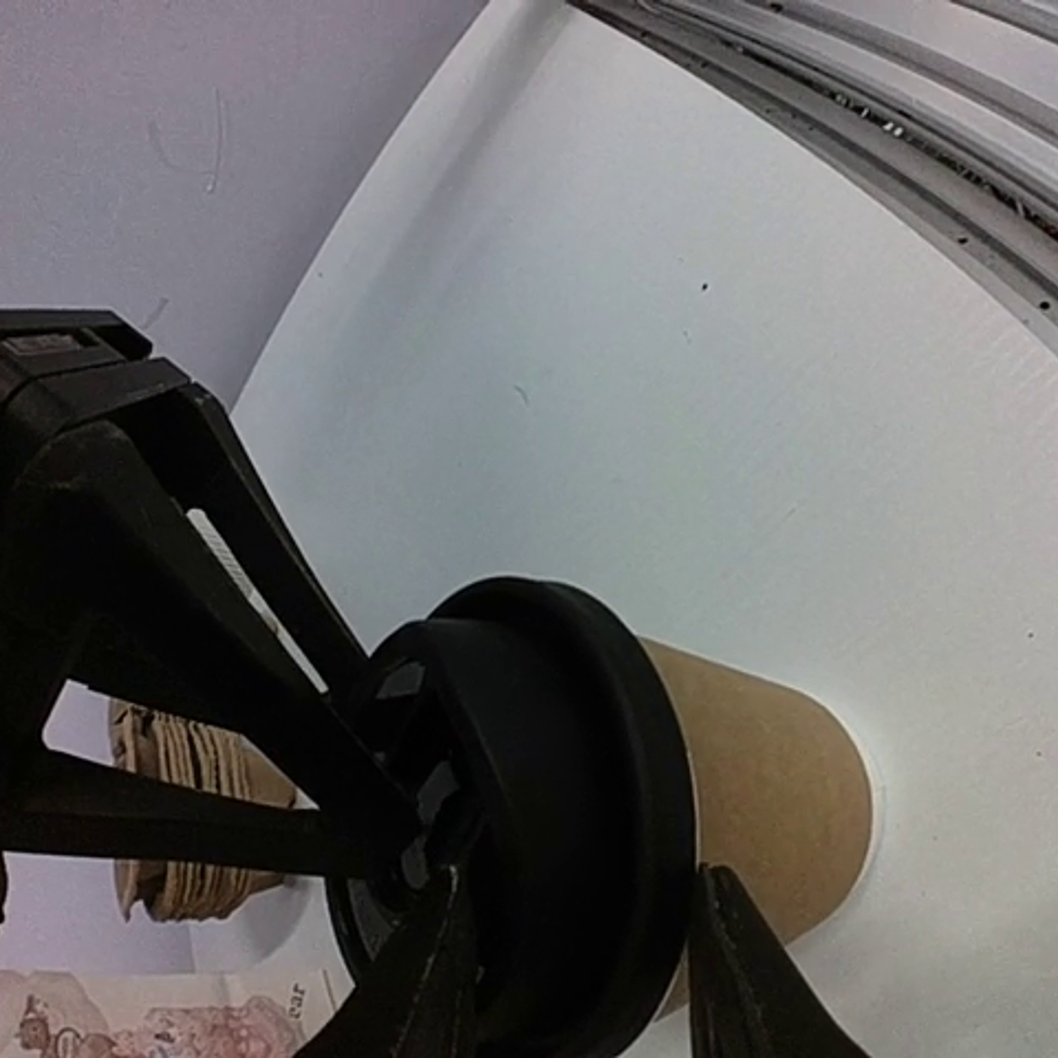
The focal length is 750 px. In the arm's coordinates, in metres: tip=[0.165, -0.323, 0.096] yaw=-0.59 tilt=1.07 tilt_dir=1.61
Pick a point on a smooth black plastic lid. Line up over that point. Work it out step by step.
Smooth black plastic lid: pixel (567, 818)
Spot straight below the gripper: (587, 904)
Error right in the picture ~ 0.002 m
Error up in the picture ~ 0.012 m
Picture right, in the arm's axes = (cos(yaw), sin(yaw)) = (cos(-0.59), sin(-0.59)) = (0.831, -0.556)
Picture up, in the arm's axes = (-sin(yaw), cos(yaw)) = (0.556, 0.831)
Move = error right * picture right + error up * picture up = 0.002 * (0.831, -0.556) + 0.012 * (0.556, 0.831) = (0.008, 0.009) m
New position = tip + move = (0.165, -0.323) + (0.008, 0.009) = (0.173, -0.314) m
Distance to move = sqrt(0.008**2 + 0.009**2) = 0.012 m
Already lined up (within 0.02 m)? 0.012 < 0.02, so yes
